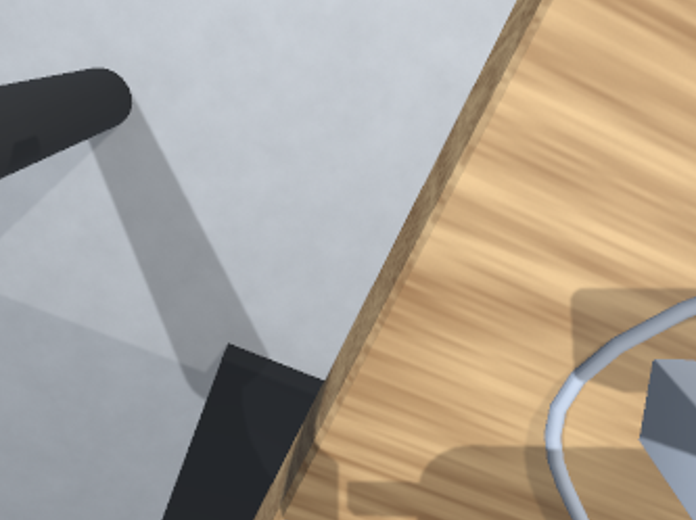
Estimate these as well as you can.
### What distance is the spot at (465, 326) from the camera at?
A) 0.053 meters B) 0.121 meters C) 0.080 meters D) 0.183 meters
D)

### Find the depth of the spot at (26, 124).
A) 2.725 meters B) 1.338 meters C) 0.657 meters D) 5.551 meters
C)

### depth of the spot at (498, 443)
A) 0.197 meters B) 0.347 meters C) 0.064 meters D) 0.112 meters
A)

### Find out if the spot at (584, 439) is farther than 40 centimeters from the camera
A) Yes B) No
B)

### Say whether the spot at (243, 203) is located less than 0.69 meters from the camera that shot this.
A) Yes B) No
B)

